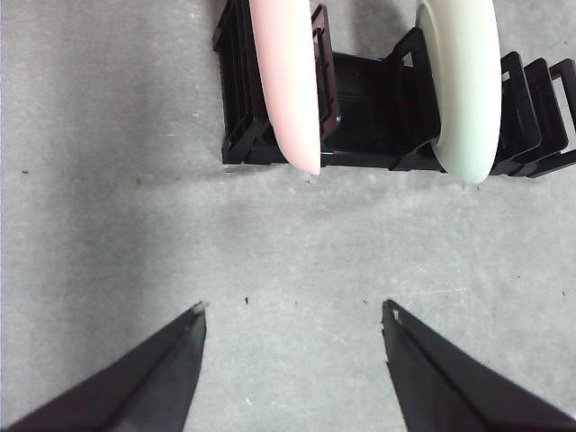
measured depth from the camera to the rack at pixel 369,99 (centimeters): 42.4
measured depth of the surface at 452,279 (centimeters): 41.8
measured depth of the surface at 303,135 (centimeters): 24.5
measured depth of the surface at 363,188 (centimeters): 40.1
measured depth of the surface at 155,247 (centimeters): 30.7
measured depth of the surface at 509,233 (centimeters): 47.1
